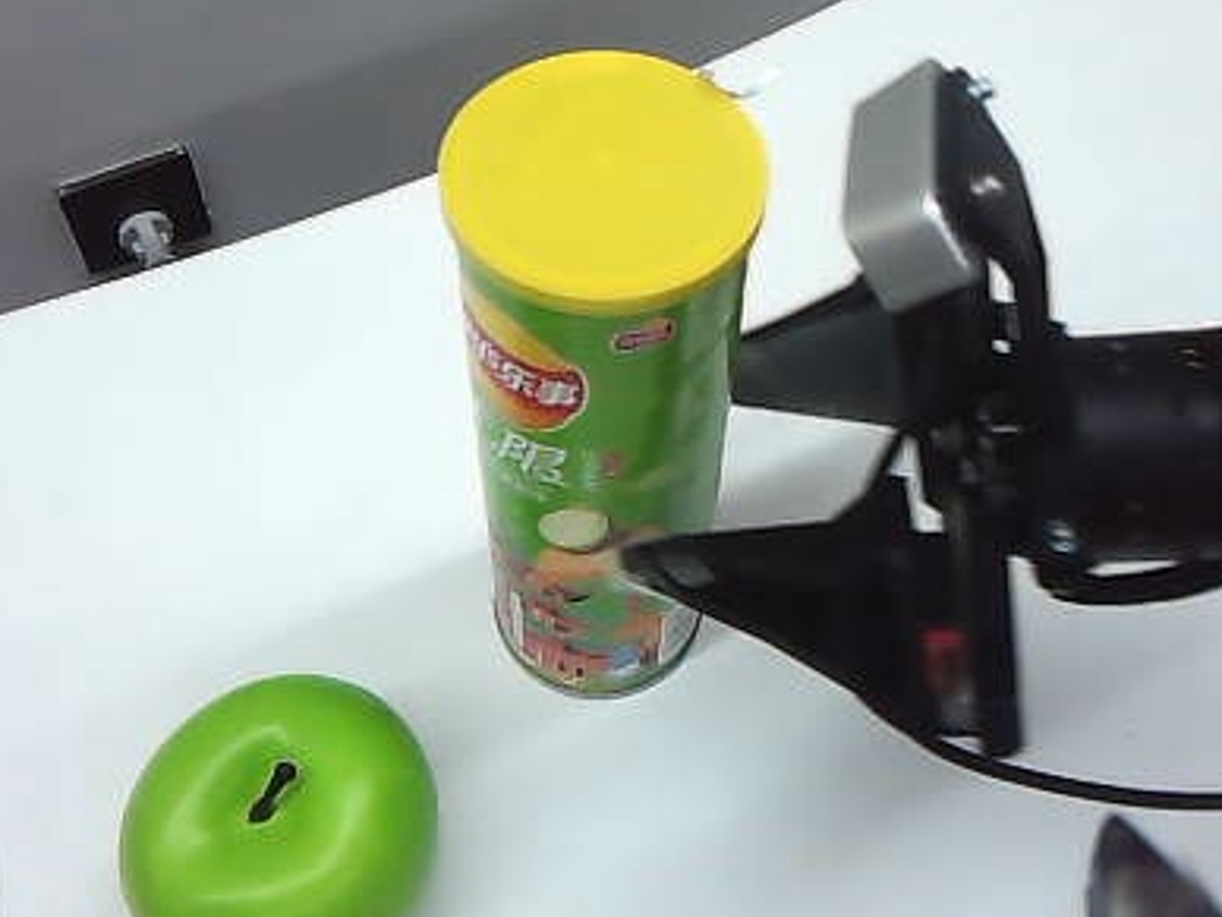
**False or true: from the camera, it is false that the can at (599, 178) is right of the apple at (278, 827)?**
false

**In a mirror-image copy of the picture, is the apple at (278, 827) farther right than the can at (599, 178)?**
yes

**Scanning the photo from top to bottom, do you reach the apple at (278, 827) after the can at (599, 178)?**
yes

